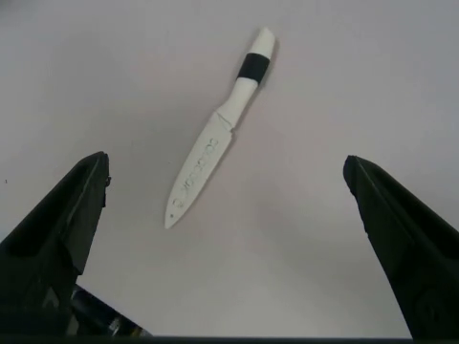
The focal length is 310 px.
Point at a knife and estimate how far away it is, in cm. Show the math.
Location: (213, 139)
Edge pixels: (164, 224), (274, 37)
Size in pixels = sqrt((274 - 164)**2 + (224 - 37)**2) = 217 px
Actual size ~ 21.4 cm
Distance from the camera = focal length * actual size / size in pixels = 310 * 21.4 / 217 = 30.6 cm
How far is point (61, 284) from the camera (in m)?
0.086
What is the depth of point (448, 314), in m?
0.072
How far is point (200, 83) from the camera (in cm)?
31.6
